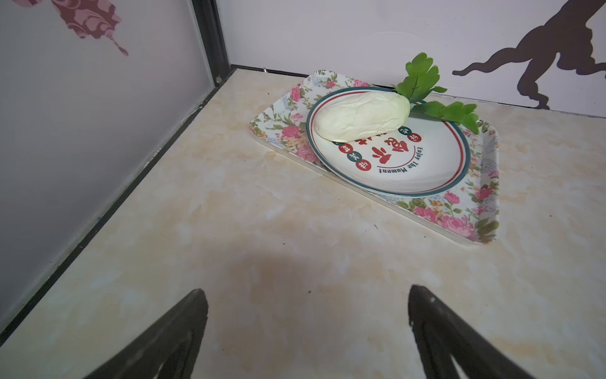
In this wrist-cam shot, is the floral tray @ (488, 196) on the left or the right side of the fingers?
right
Is the plate @ (426, 164) inside 12 cm of the manipulator's finger tips? Answer yes or no.
No
What vertical correction in the tool frame aligns the tool tip with the white radish @ (360, 118)? I need it in cm. Positive means down.
-3.8
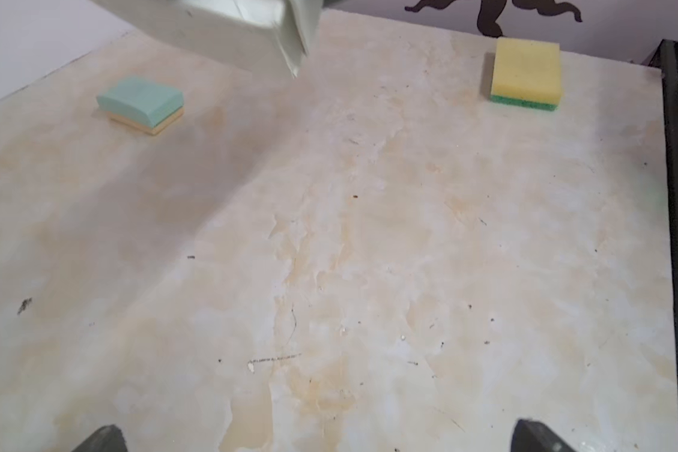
In this wrist-cam shot, is the white box @ (170, 14) on the left or the right side of the fingers?
left
What vertical correction in the tool frame aligns the tool tip with the white box @ (170, 14)? I need it in cm. Count down as positive.
-8.5
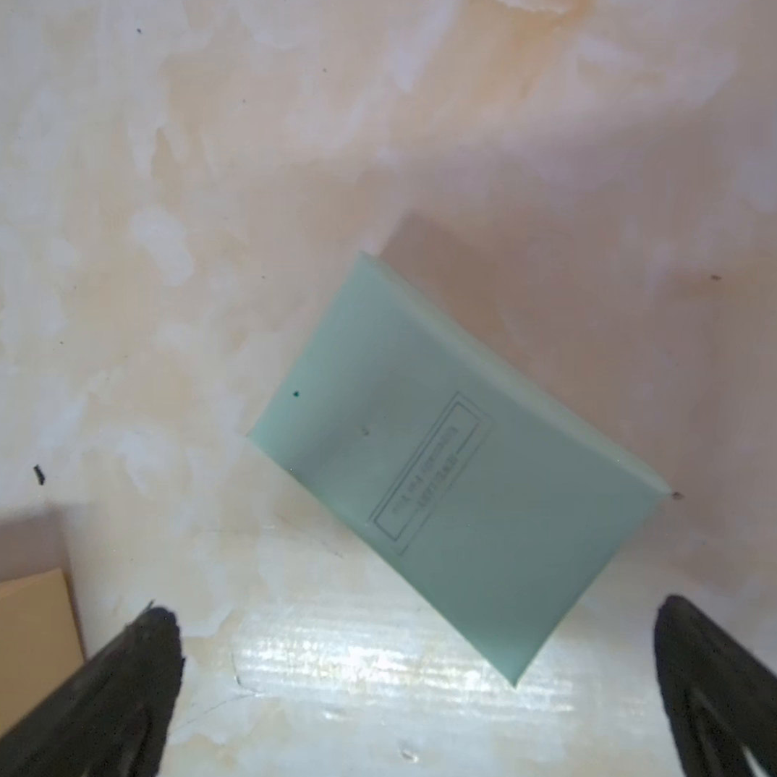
What vertical correction in the tool frame aligns the tool tip with the mint-green lid @ (454, 478)? I need it in cm. Count down as positive.
-0.8
